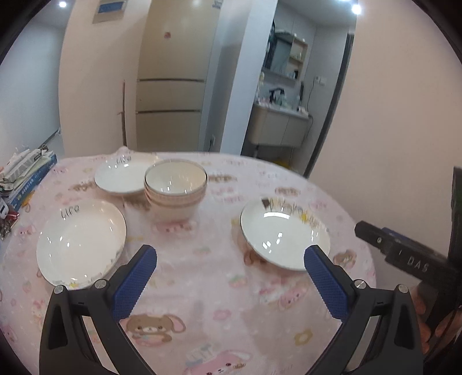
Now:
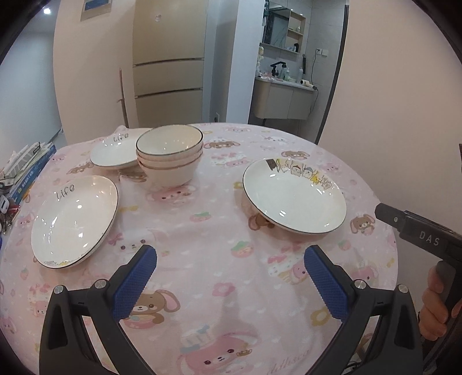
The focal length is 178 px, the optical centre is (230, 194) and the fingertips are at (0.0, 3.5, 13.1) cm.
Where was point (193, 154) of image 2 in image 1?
[197, 195]
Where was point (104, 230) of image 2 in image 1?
[113, 258]
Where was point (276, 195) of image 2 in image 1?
[268, 233]
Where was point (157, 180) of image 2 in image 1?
[161, 213]
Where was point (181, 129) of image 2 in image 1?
[187, 167]
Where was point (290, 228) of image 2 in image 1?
[279, 264]
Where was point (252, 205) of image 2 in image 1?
[247, 242]
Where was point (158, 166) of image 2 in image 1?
[165, 204]
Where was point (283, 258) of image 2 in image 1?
[273, 290]
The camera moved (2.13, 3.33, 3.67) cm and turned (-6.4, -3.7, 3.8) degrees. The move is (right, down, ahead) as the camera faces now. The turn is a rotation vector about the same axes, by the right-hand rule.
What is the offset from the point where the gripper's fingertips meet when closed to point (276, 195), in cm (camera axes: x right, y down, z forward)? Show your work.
Same point in image 1: (268, 233)
Lens distortion: too large to triangulate
Depth ≈ 32.5 cm
Right of the camera = (x - centre x) * depth / focal length = (276 - 230) * 32.5 / 178 = 8.4 cm
Down from the camera = (y - centre y) * depth / focal length = (195 - 194) * 32.5 / 178 = 0.2 cm
Offset = (right, down, depth) - fingertips = (8.4, 0.2, 32.5) - (0.0, 3.5, 13.1) = (8.4, -3.3, 19.4) cm
Would the fingertips close on that exact spot? no
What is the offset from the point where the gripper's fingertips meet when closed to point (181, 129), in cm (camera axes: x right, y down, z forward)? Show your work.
Same point in image 1: (187, 167)
Lens distortion: too large to triangulate
Depth ≈ 31.6 cm
Right of the camera ≈ -9.5 cm
Down from the camera ≈ -12.6 cm
Offset = (right, down, depth) - fingertips = (-9.5, -12.6, 31.6) - (0.0, 3.5, 13.1) = (-9.5, -16.1, 18.5) cm
Would the fingertips close on that exact spot? no
